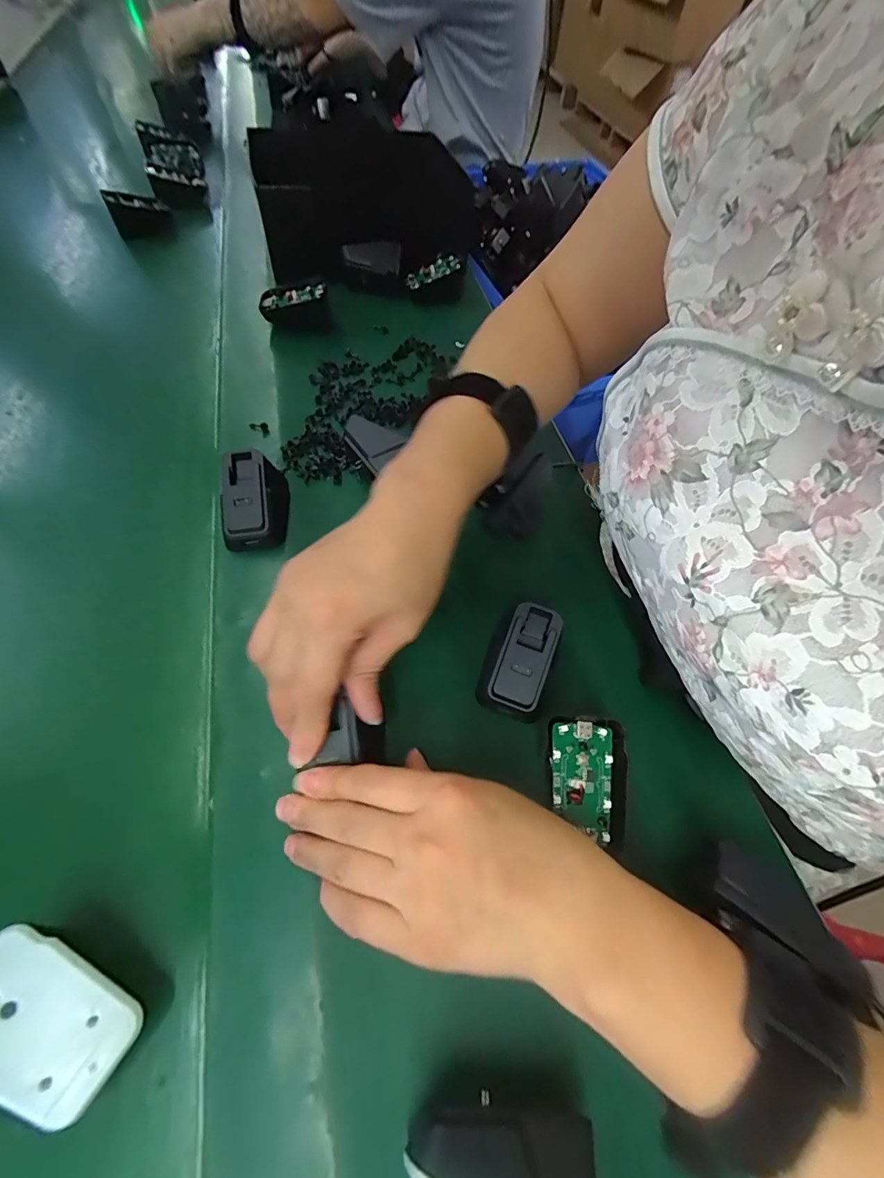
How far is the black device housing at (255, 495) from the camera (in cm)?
33.0
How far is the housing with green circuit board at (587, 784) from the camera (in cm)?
24.0
